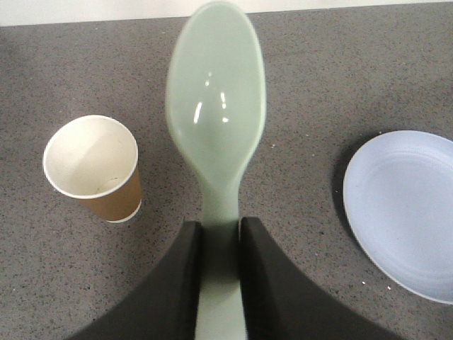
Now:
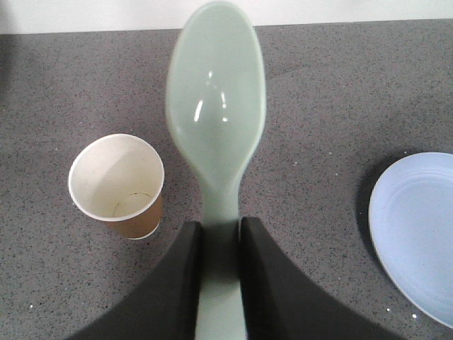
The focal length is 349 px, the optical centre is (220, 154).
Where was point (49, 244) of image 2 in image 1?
[31, 230]
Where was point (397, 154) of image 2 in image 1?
[372, 134]
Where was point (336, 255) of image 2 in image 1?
[313, 232]
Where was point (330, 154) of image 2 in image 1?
[307, 135]
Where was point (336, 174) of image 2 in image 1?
[313, 155]
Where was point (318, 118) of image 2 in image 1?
[296, 102]
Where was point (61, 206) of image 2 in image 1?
[42, 192]
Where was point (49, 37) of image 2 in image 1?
[28, 28]
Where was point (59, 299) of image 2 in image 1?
[41, 282]
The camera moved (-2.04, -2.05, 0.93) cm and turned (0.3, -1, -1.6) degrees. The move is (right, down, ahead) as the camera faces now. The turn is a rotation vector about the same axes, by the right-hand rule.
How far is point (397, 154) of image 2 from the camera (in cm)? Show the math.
Match in image 1: (372, 134)
Lens distortion: small
Without the rotation = (372, 134) rotated by (-0.3, 1, 1.6) degrees = (380, 140)
Disparity in x = 380 - 397 = -17 px
Pixels from centre = 380 - 220 = 160 px
Depth = (focal length * move right - pixels from centre * move ahead) / disparity = (349 * (-2.04) - 160 * 0.93) / (-17) = (-711.96 - 148.8) / (-17) = -860.76 / (-17) = 50.6 cm
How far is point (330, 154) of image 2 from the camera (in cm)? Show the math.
Match in image 1: (307, 135)
Lens distortion: small
Without the rotation = (307, 135) rotated by (-0.3, 1, 1.6) degrees = (314, 139)
Disparity in x = 314 - 330 = -16 px
Pixels from centre = 314 - 220 = 94 px
Depth = (focal length * move right - pixels from centre * move ahead) / disparity = (349 * (-2.04) - 94 * 0.93) / (-16) = (-711.96 - 87.42) / (-16) = -799.38 / (-16) = 50.0 cm
